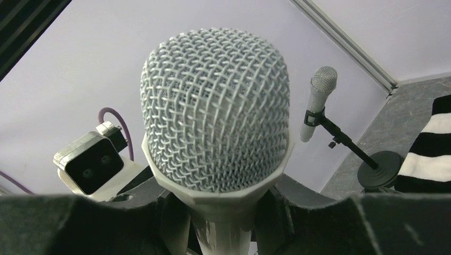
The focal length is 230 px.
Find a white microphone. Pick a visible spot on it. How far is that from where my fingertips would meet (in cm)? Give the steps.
Where the fingertips would meet: pixel (221, 154), depth ≈ 15.0 cm
White microphone: pixel (218, 143), depth ≈ 6.5 cm
Ahead = object depth - fingertip depth = 6.5 - 15.0 = -8.5 cm
Right of the fingertips ≈ 0.0 cm
Down from the fingertips ≈ -1.2 cm
Straight-line distance = √(ahead² + right² + down²) = √((-8.5)² + 0.0² + (-1.2)²) = 8.6 cm
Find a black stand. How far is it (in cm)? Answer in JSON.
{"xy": [379, 167], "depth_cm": 54.2}
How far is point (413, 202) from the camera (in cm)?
3.4
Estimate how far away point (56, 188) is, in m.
0.65
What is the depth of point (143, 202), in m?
0.07
